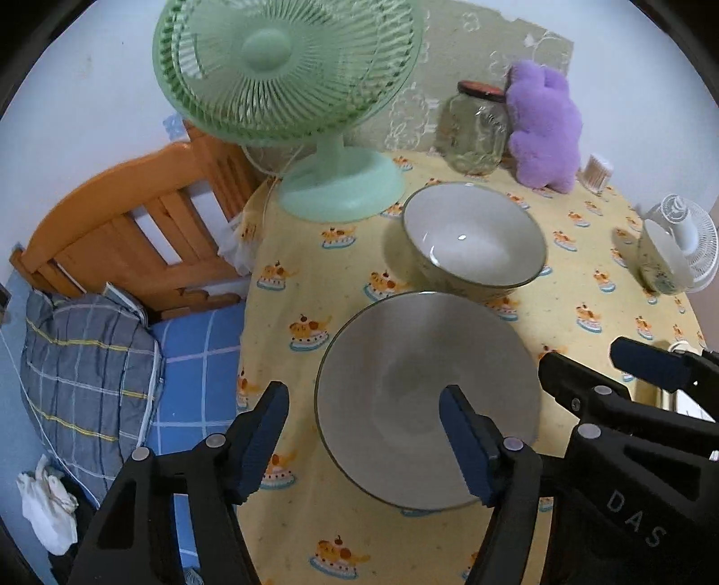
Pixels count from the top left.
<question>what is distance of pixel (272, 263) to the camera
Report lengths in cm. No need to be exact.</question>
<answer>28 centimeters</answer>
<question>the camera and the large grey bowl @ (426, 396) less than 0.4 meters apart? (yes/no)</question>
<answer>yes</answer>
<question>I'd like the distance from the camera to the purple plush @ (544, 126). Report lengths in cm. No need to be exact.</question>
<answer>27 centimeters</answer>
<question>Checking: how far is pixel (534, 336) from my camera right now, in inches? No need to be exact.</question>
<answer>9 inches</answer>
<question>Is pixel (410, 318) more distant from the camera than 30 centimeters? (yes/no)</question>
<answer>no</answer>
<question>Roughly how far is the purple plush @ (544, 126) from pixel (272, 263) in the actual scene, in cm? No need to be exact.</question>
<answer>42 centimeters</answer>
